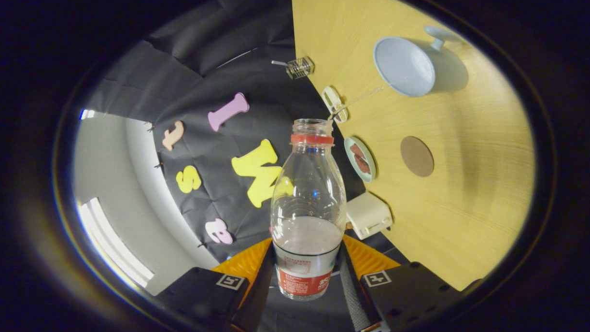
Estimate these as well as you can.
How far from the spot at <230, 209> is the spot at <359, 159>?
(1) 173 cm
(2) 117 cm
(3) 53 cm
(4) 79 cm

4

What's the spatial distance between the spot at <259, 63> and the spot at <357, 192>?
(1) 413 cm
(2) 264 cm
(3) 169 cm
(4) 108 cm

4

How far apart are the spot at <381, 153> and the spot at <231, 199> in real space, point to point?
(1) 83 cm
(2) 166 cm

1

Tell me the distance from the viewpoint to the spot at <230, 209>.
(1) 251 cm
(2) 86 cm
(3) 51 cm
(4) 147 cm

2

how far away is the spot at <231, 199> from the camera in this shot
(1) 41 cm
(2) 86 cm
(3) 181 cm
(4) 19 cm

2

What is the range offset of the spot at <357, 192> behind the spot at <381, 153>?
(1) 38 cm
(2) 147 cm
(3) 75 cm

1

